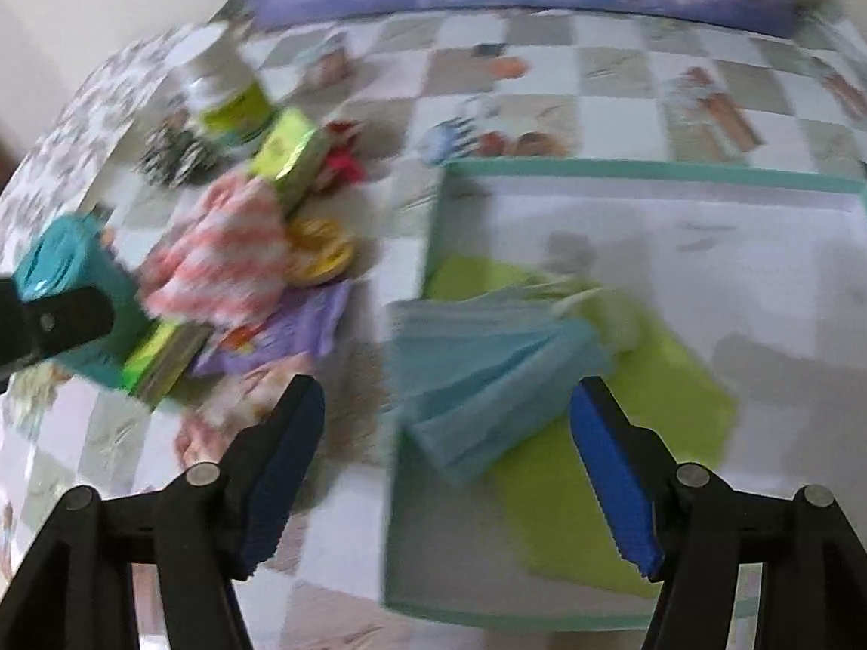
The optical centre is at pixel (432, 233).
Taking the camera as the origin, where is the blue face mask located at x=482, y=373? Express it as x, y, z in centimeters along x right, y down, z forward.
[1.6, 4.5, 17.8]

